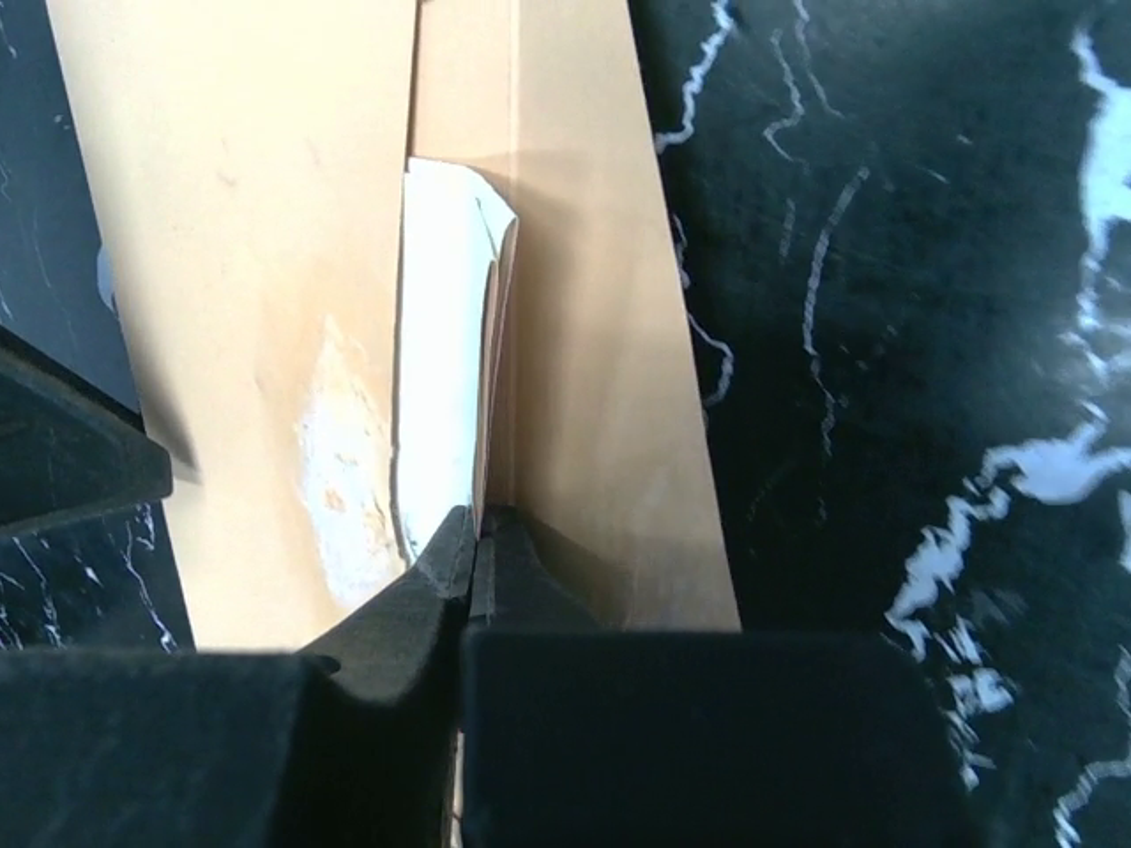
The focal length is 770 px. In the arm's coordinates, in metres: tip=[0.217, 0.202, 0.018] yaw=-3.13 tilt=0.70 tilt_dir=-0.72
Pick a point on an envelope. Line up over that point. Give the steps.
Envelope: pixel (230, 230)
Where the gripper would land: (495, 510)
Gap right in the picture ≈ -0.062 m
Gap up in the picture ≈ 0.051 m
Picture right, in the arm's axes = (cos(yaw), sin(yaw)) = (cos(-3.13), sin(-3.13)) = (-1.000, -0.012)
Picture up, in the arm's axes = (-sin(yaw), cos(yaw)) = (0.012, -1.000)
Move = gap right · picture right + gap up · picture up = -0.062 · (-1.000, -0.012) + 0.051 · (0.012, -1.000) = (0.063, -0.050) m
Target = tip + move = (0.217, 0.202) + (0.063, -0.050) = (0.280, 0.152) m
Length of the move = √(0.063² + (-0.050)²) = 0.080 m
Lined up before the move (within 0.02 m)? 0.080 ≥ 0.02, so no
